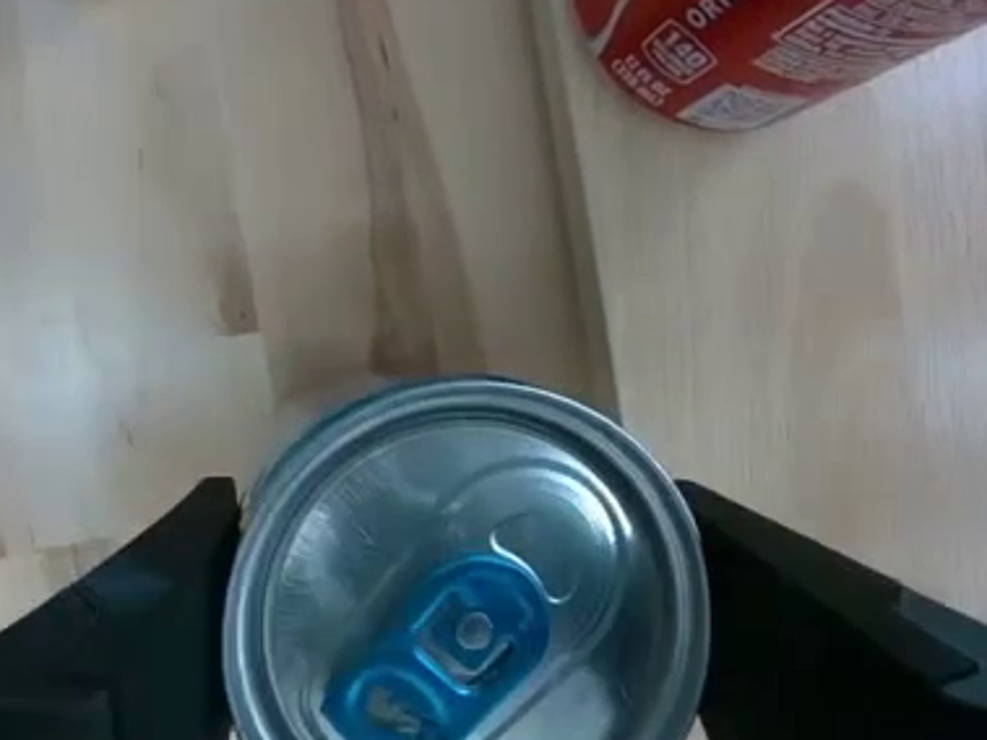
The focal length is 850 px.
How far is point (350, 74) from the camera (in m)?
0.217
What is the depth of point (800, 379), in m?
0.188
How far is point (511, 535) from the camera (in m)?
0.089
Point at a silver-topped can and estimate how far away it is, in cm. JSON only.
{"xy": [470, 613], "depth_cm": 8.7}
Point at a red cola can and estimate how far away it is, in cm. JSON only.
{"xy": [748, 14], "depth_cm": 13.0}
